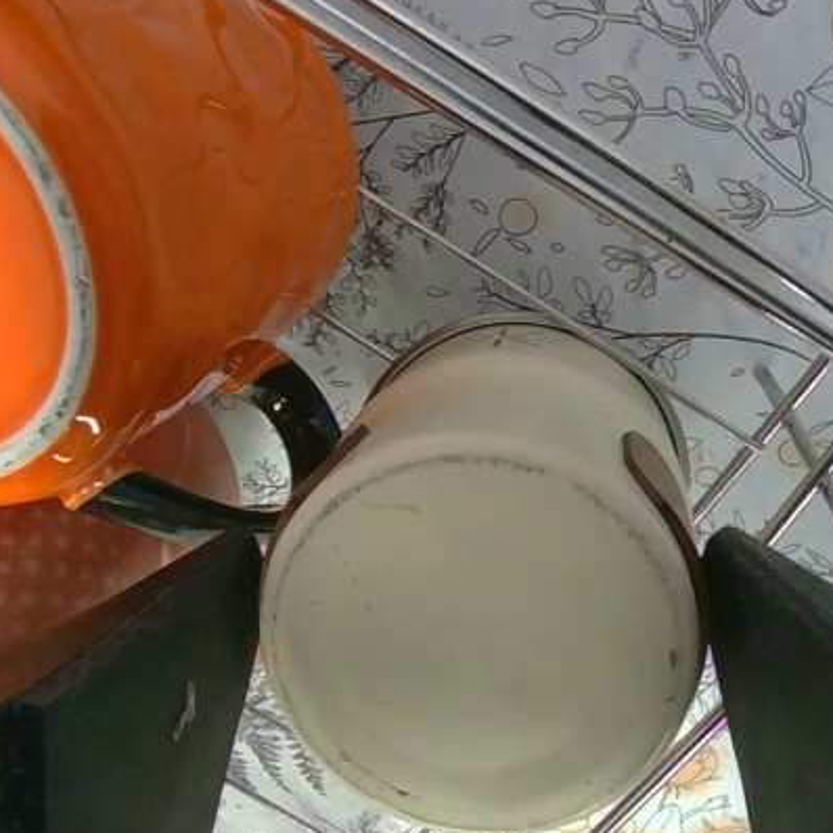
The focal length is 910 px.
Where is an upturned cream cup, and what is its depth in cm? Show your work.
Position in the image: (480, 647)
Endpoints: (328, 459), (681, 721)
Span in the image = √((681 − 328)² + (721 − 459)²) = 440 px
Physical span ≈ 6.2 cm
Distance = focal length × physical span ÷ span in the image = 910 × 6.2 ÷ 440 = 12.8 cm
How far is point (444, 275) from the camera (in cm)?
22.4
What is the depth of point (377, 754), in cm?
13.6
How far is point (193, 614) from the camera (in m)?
0.115
